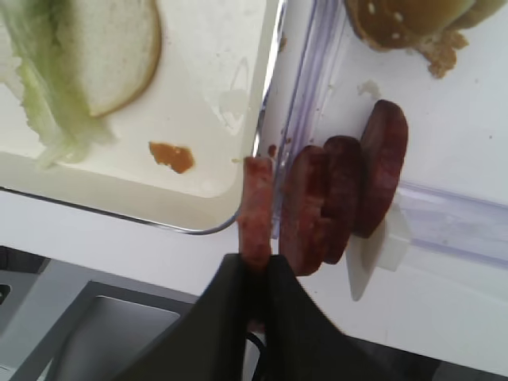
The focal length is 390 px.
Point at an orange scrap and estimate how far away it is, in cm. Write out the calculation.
Position in the image: (171, 155)
Edge pixels: (151, 153), (194, 162)
Size in pixels = √((194 − 151)² + (162 − 153)²) = 44 px
Physical size ≈ 2.5 cm
Depth = focal length × physical size ÷ size in pixels = 390 × 2.5 ÷ 44 = 22.2 cm
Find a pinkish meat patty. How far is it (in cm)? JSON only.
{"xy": [258, 209], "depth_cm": 11.6}
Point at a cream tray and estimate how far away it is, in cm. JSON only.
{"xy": [215, 71], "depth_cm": 19.2}
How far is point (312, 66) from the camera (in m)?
0.19
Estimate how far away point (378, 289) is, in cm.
22.9
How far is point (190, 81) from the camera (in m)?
0.20
